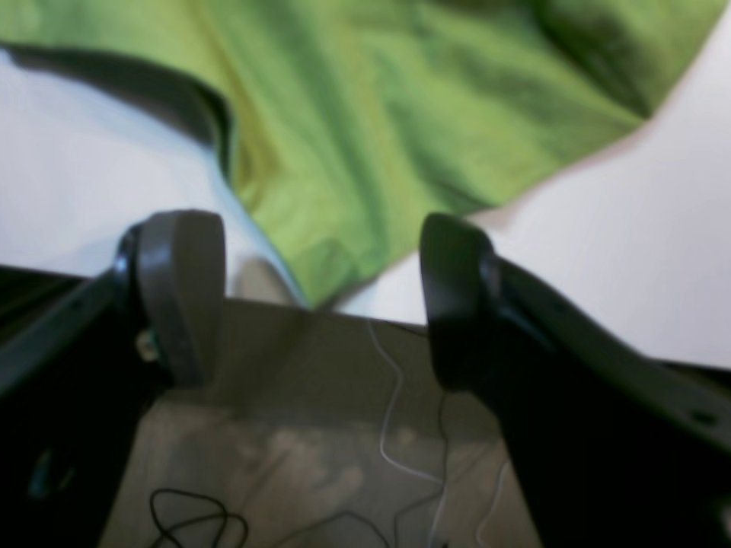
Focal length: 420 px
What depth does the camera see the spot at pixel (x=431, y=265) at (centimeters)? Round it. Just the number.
10
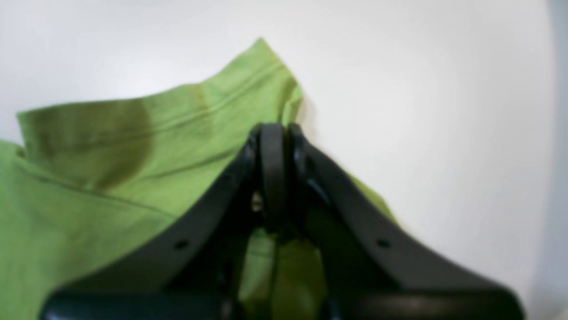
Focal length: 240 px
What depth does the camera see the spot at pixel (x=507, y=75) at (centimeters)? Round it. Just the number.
12
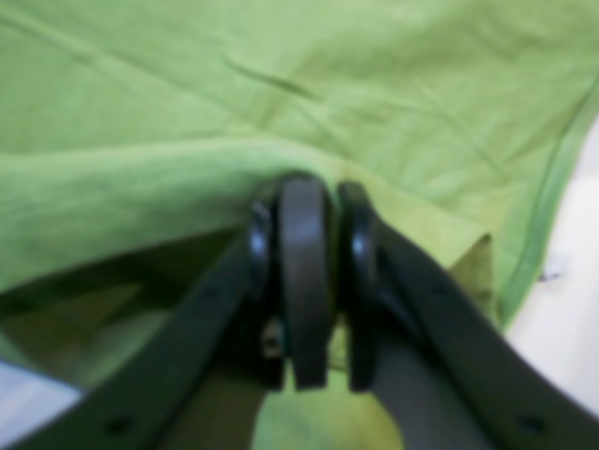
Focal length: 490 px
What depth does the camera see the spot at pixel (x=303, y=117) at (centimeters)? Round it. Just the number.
18
